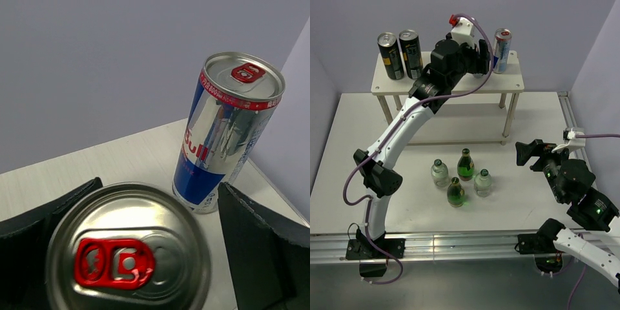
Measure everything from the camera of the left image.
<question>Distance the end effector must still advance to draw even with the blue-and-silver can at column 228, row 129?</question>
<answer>About 3.5 centimetres</answer>
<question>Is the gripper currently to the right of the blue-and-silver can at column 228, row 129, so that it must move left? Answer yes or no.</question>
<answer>No</answer>
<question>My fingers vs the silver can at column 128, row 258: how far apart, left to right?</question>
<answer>0.8 centimetres to the left</answer>
